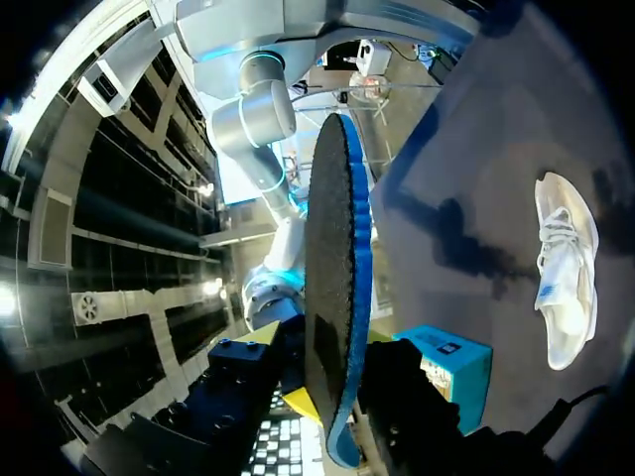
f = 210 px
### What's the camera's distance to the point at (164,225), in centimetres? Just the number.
477.3

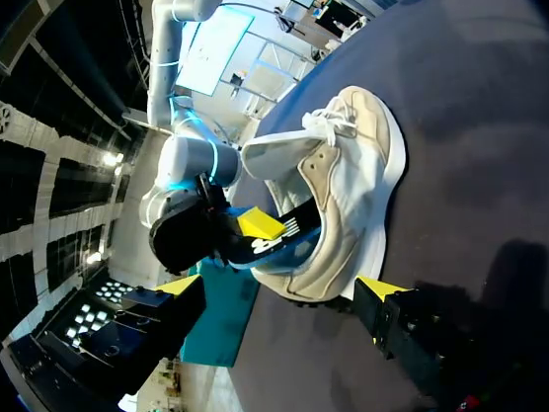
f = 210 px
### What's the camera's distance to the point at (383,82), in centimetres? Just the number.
25.5

